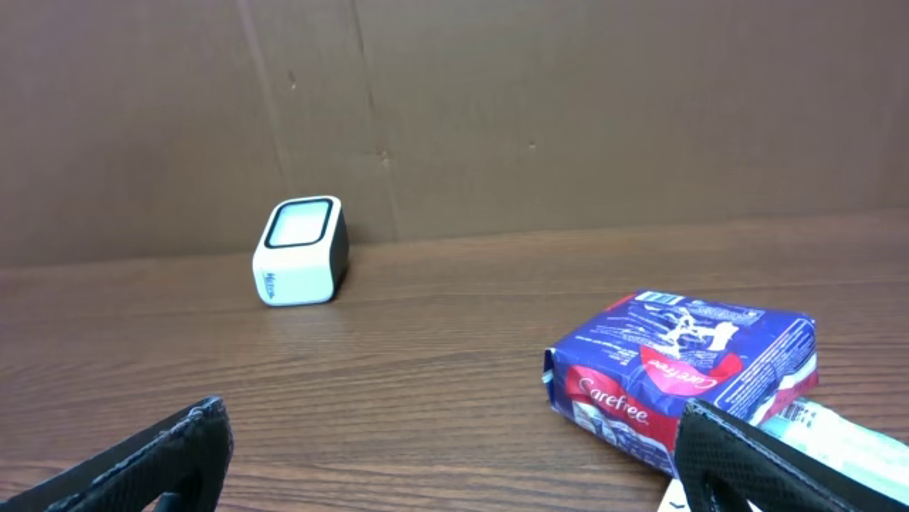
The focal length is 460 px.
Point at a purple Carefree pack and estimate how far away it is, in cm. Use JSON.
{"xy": [683, 373], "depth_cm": 26.1}
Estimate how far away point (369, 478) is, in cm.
30.4
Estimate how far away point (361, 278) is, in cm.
57.3
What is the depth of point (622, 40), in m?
0.52
